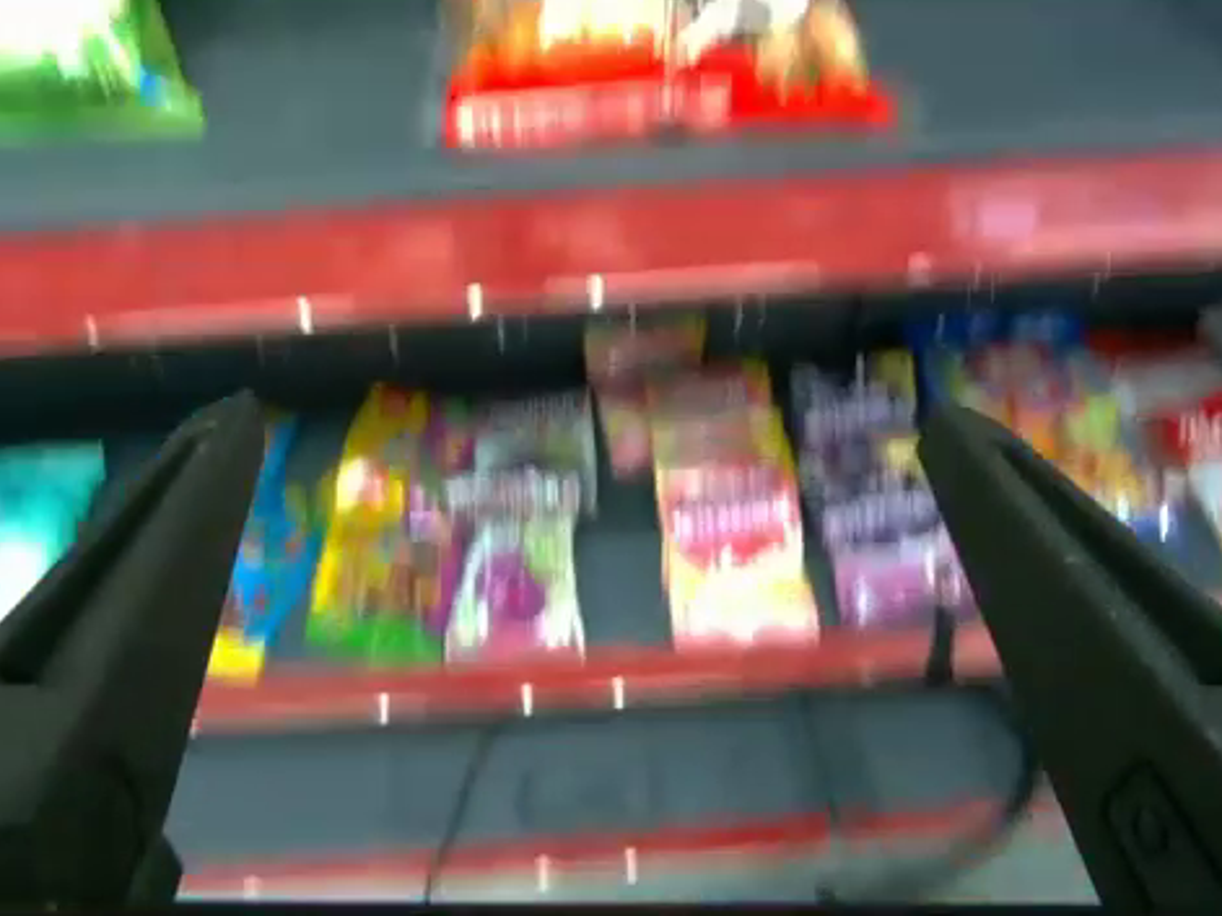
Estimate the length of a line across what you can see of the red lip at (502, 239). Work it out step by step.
Real size: about 4.2 cm
Opposite edges: (500, 200), (508, 311)
Apparent size = sqrt((508 - 500)^2 + (311 - 200)^2) = 111 px
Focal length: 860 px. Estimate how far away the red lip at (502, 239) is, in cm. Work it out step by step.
Depth = focal length * real size / apparent size = 860 * 4.2 / 111 = 32.5 cm
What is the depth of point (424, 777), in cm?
96.9
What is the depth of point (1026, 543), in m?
0.105
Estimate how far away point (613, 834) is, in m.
0.952
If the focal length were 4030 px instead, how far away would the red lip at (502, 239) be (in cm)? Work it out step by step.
Depth = focal length * real size / apparent size = 4030 * 4.2 / 111 = 152.5 cm
